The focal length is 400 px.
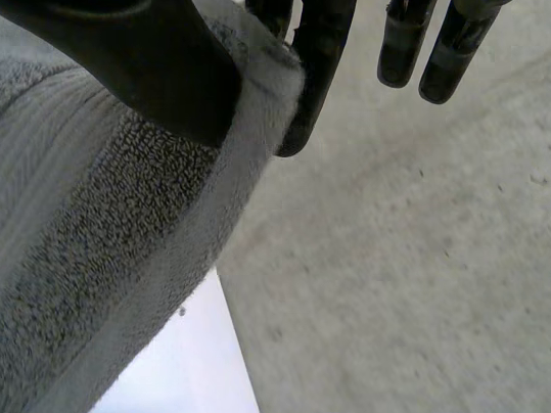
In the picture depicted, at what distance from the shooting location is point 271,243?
776 mm

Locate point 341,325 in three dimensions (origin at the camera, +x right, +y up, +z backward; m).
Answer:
(0.110, -0.197, -0.675)

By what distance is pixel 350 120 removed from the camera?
792 mm

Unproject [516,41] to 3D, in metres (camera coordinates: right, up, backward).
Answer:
(0.436, 0.298, -0.706)

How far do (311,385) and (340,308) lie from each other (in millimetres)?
133

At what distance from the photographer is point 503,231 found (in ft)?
2.037

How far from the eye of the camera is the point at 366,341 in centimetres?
65.2

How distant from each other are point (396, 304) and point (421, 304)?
39 mm

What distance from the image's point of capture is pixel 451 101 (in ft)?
2.364

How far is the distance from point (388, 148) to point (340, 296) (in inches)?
11.14

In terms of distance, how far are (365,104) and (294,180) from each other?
20.5cm

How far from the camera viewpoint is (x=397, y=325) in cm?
64.1

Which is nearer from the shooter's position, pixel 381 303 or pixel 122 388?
pixel 122 388

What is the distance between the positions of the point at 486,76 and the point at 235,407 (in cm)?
70.2

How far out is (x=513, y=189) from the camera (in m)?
0.633

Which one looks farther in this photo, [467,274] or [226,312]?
[226,312]

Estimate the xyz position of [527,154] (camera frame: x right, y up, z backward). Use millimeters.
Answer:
(409, 83, -640)

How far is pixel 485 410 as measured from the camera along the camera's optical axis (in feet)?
1.839

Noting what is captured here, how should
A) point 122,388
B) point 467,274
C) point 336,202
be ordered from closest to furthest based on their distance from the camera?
point 122,388 < point 467,274 < point 336,202

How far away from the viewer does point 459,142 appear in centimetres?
69.1

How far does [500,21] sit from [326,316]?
628 mm

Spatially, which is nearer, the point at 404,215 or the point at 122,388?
the point at 122,388

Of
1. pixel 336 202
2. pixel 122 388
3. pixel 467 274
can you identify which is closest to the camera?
pixel 122 388
